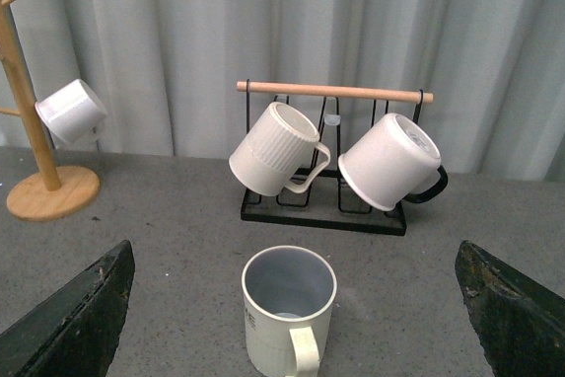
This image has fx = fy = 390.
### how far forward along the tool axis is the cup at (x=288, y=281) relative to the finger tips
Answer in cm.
around 20.3cm

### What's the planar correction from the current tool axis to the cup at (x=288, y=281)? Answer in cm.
right: 2.4cm / down: 22.8cm

